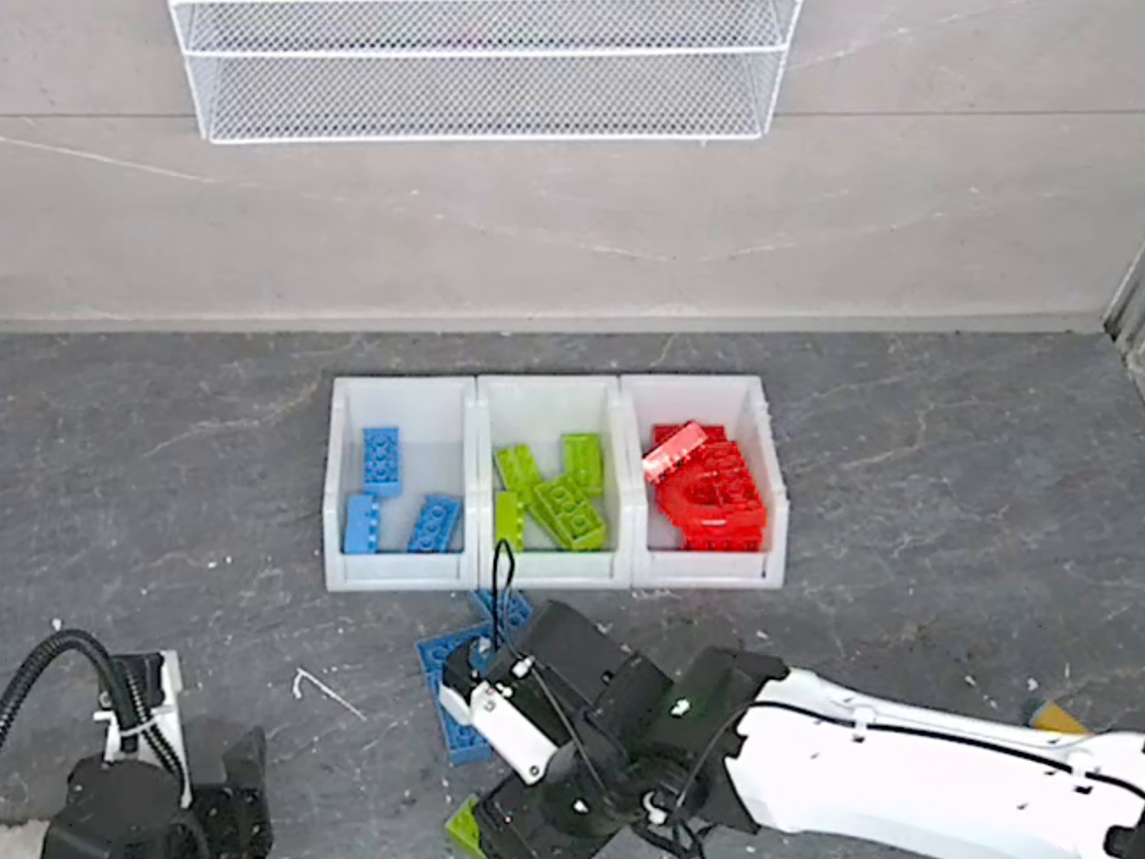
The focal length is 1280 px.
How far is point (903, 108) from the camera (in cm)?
108.4
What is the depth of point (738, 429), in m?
1.117
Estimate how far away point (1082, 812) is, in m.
0.487
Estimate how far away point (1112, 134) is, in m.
1.106
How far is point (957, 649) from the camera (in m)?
1.014
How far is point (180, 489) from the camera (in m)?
1.116
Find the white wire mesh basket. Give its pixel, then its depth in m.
(680, 41), 0.900 m
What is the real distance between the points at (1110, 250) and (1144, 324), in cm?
9.2
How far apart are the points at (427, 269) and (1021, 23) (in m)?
0.548
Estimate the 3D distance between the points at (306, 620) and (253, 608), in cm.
4.5
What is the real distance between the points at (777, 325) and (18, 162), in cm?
72.1
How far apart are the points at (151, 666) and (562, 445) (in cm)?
50.0
